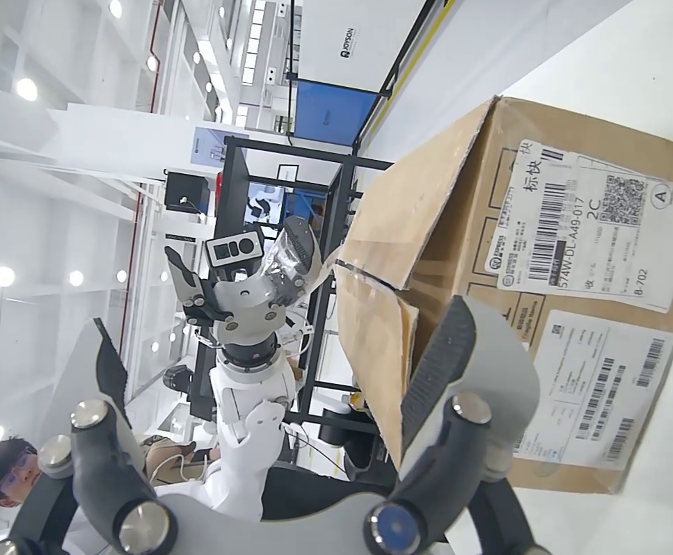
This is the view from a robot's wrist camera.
Depth of the point at (502, 473) from the viewer? Answer in a sentence. Answer: The point at (502, 473) sits about 7.8 cm away.
Which lies at a shorter distance from the camera: the point at (637, 393) or the point at (169, 151)? Tell me briefly. Answer: Should be the point at (637, 393).
Is the distance from the camera to the point at (448, 387) greater than the distance to the point at (456, 247)? Answer: no
I want to know how far the point at (618, 172) is from the camera. Tell me briefly. Answer: Around 21.4 cm.
Taking 4 cm as the threshold, is the point at (85, 480) beyond it from the camera? Answer: yes
Work out how far the point at (169, 151) is from the point at (618, 172). Tell me briefly. Answer: Roughly 419.2 cm.
I'd like to know the distance between the point at (637, 393) and the point at (502, 473). Answer in a sentence. Answer: The distance is about 23.1 cm.
